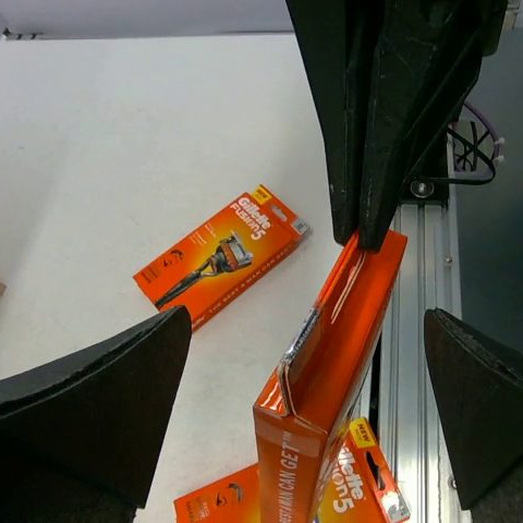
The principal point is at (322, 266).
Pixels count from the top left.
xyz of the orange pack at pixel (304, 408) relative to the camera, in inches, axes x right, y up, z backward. [-0.2, -1.7, -5.0]
